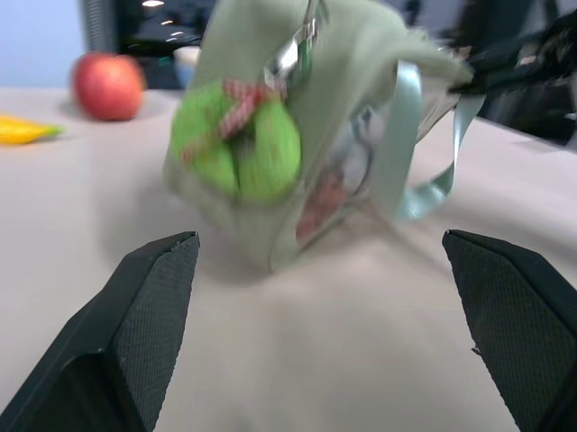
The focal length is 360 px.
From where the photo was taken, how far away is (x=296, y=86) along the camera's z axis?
0.558 feet

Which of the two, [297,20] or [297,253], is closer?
[297,20]

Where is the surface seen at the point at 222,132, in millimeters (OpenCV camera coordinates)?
(-30, -39, 162)

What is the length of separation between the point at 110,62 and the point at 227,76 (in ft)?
1.132

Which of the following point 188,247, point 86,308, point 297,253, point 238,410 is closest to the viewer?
point 86,308

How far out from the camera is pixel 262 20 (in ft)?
0.537

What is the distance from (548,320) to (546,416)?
17 millimetres

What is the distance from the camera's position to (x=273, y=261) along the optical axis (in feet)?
0.706

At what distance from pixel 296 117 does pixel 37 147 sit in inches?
12.57

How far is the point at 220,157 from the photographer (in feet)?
0.538

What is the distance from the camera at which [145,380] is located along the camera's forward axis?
0.217 feet

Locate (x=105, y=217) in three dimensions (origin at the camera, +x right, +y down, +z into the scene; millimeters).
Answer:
(-137, -1, 268)

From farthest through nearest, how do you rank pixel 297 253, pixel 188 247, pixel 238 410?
pixel 297 253
pixel 238 410
pixel 188 247

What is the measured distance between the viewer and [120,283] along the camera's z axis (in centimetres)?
6.9

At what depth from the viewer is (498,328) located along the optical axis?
0.253ft

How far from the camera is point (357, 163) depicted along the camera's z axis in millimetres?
207

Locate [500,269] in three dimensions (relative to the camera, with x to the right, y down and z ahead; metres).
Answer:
(0.046, 0.011, 0.077)

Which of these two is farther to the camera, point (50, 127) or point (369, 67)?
point (50, 127)

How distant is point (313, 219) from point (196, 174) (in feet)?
0.255

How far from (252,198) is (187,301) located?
3.38 inches

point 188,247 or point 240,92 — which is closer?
point 188,247

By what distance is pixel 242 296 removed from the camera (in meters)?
0.214

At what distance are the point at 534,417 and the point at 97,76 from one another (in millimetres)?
499
